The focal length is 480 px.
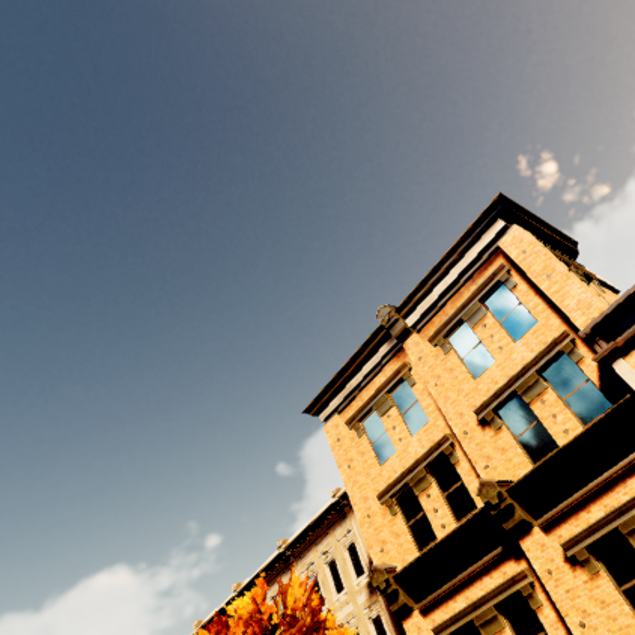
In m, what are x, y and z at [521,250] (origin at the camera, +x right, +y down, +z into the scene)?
(6.42, -2.17, 14.90)

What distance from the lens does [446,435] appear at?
51.8 feet

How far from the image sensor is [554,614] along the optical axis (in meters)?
12.8

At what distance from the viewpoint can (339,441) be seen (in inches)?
768

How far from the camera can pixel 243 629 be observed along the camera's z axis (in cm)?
1785

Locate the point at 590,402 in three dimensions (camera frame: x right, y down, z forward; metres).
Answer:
(7.27, 2.17, 13.01)

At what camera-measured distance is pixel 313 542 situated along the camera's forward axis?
84.6 ft

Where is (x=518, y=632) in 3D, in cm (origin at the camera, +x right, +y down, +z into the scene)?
(531, 817, 1355)

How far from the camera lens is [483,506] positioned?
1399 centimetres

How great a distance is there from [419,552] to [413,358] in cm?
615

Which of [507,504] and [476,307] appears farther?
[476,307]

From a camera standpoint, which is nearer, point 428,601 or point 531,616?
point 531,616

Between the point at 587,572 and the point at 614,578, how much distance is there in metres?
0.57

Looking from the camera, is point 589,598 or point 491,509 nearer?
point 589,598

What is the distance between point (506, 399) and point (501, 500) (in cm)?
282

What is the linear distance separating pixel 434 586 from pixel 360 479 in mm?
4041

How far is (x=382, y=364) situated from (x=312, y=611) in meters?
8.46

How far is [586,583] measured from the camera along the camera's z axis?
12371mm

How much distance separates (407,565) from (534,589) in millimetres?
3777

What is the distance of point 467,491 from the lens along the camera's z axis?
1527 cm

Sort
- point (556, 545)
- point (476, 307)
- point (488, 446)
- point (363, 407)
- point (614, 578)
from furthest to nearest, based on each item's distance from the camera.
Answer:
point (363, 407) → point (476, 307) → point (488, 446) → point (556, 545) → point (614, 578)

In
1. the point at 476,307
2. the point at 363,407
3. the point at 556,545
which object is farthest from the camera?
the point at 363,407

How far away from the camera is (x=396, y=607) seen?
52.2ft
